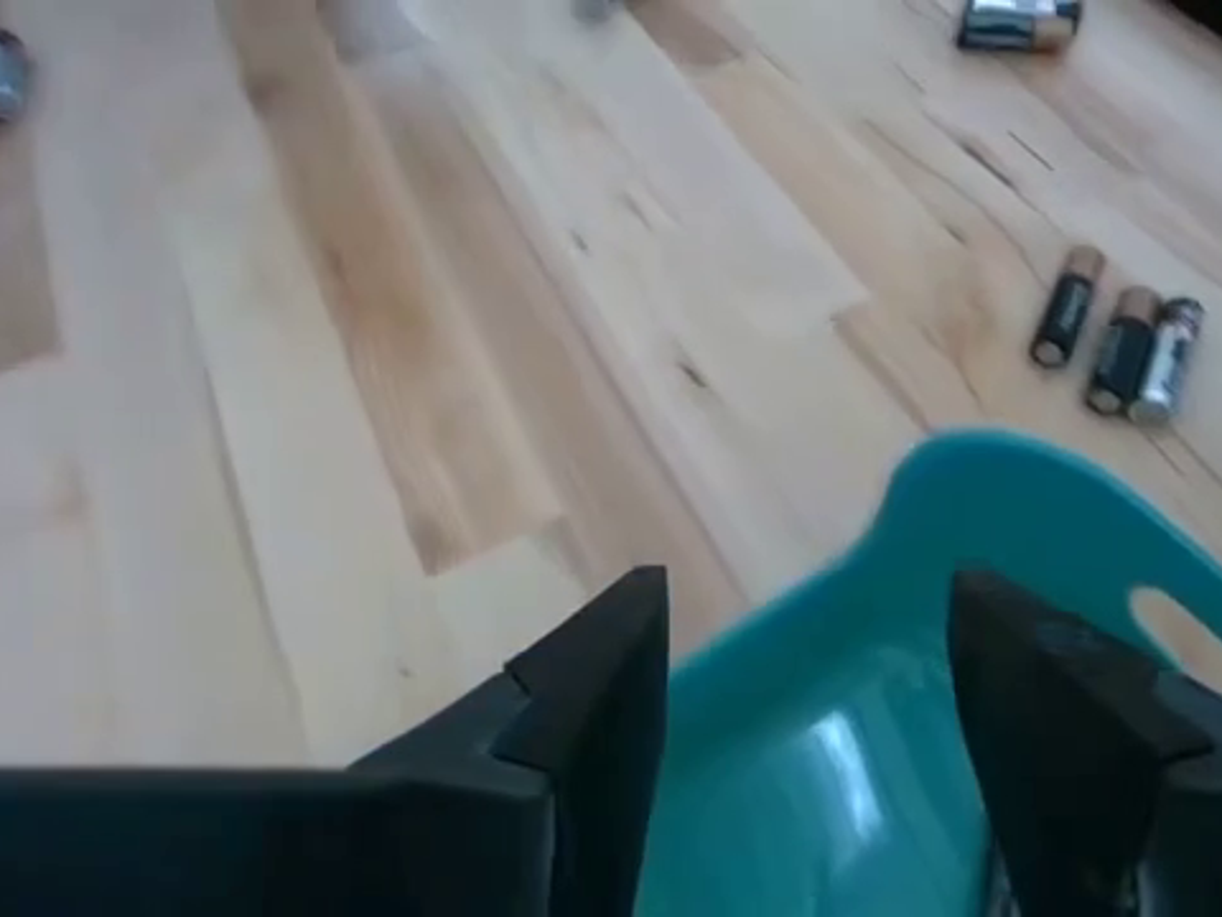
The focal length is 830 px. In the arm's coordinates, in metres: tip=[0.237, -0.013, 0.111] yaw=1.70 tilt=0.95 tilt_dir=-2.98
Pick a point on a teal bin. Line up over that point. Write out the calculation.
Teal bin: pixel (821, 818)
Where the gripper would land: (790, 793)
Error right in the picture ≈ 0.007 m
Error up in the picture ≈ -0.006 m
Picture right, in the arm's axes = (cos(yaw), sin(yaw)) = (cos(1.70), sin(1.70)) = (-0.129, 0.992)
Picture up, in the arm's axes = (-sin(yaw), cos(yaw)) = (-0.992, -0.129)
Move = error right × picture right + error up × picture up = 0.007 × (-0.129, 0.992) + (-0.006) × (-0.992, -0.129) = (0.005, 0.008) m
Goal = tip + move = (0.237, -0.013) + (0.005, 0.008) = (0.242, -0.005) m
Distance to move = √(0.005² + 0.008²) = 0.009 m
Lined up before the move (within 0.02 m)? 0.009 < 0.02, so yes
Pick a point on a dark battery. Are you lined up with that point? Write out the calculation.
Dark battery: pixel (1131, 329)
Where the gripper would land: (790, 793)
Error right in the picture ≈ 0.117 m
Error up in the picture ≈ 0.139 m
Picture right, in the arm's axes = (cos(yaw), sin(yaw)) = (cos(1.70), sin(1.70)) = (-0.129, 0.992)
Picture up, in the arm's axes = (-sin(yaw), cos(yaw)) = (-0.992, -0.129)
Move = error right × picture right + error up × picture up = 0.117 × (-0.129, 0.992) + 0.139 × (-0.992, -0.129) = (-0.153, 0.098) m
Goal = tip + move = (0.237, -0.013) + (-0.153, 0.098) = (0.084, 0.085) m
Distance to move = √((-0.153)² + 0.098²) = 0.182 m
Lined up (within 0.02 m)? 0.182 ≥ 0.02, so no
